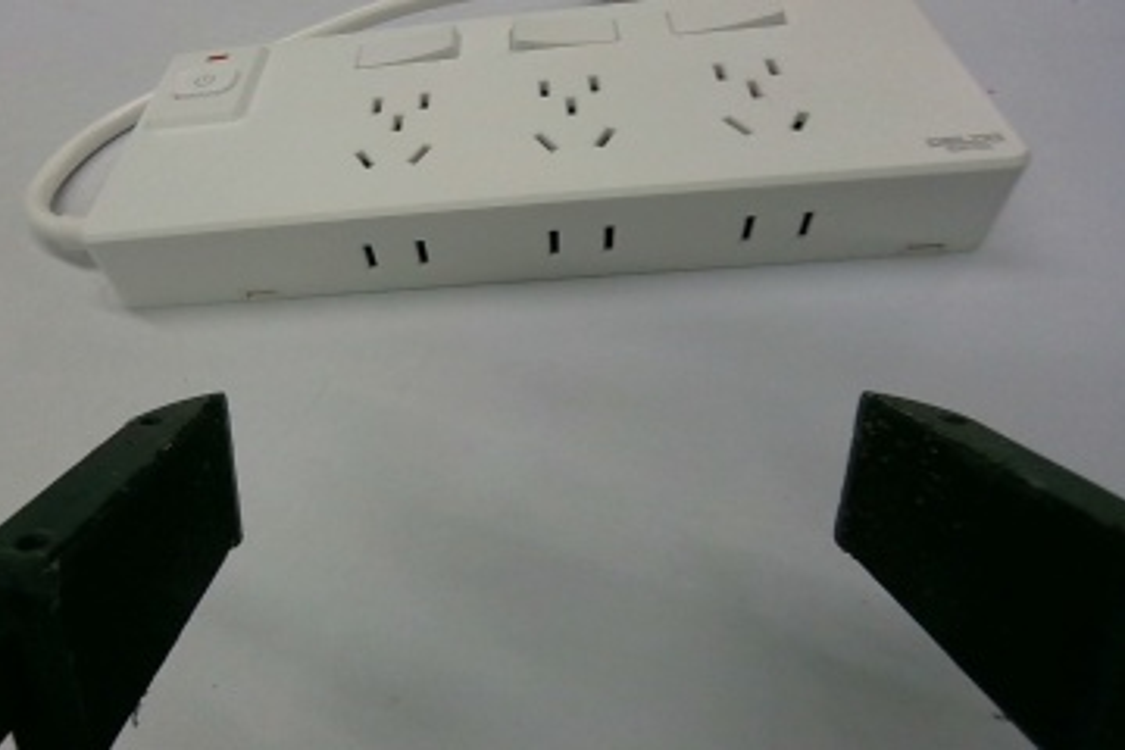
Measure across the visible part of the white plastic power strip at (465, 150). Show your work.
Real size ≈ 21.0 cm
Edges: (112, 175), (997, 113)
Size in pixels = √((997 − 112)² + (175 − 113)²) = 887 px
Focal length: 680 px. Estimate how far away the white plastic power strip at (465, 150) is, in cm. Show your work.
Distance from the camera = focal length × real size ÷ size in pixels = 680 × 21.0 ÷ 887 = 16.1 cm
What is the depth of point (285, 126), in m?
0.178
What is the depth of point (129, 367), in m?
0.167
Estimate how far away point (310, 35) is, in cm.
22.9
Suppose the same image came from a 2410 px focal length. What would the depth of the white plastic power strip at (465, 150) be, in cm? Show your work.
Distance from the camera = focal length × real size ÷ size in pixels = 2410 × 21.0 ÷ 887 = 57.1 cm
